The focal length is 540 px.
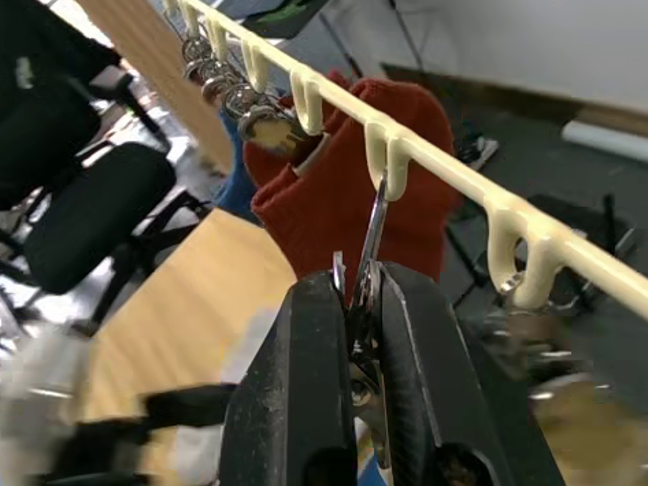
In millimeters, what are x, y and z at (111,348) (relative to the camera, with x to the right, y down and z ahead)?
(-272, 135, 680)

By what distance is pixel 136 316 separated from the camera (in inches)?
27.49

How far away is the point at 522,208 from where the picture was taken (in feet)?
0.32

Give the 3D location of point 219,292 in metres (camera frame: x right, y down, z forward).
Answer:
(-0.125, 0.059, 0.644)

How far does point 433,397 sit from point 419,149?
0.185 ft

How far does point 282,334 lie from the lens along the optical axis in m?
0.08

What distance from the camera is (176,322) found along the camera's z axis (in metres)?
0.65

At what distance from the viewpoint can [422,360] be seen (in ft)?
0.23

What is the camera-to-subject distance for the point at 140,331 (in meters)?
0.67

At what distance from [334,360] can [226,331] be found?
1.774ft

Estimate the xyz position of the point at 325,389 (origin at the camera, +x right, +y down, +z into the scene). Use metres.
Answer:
(0.000, 0.018, 0.066)

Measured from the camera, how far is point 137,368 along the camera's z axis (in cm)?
62.2

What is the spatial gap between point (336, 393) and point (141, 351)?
62.6cm

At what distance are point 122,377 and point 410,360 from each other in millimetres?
624

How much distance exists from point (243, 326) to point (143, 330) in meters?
0.16

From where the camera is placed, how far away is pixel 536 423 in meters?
0.07

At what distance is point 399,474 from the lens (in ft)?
0.23
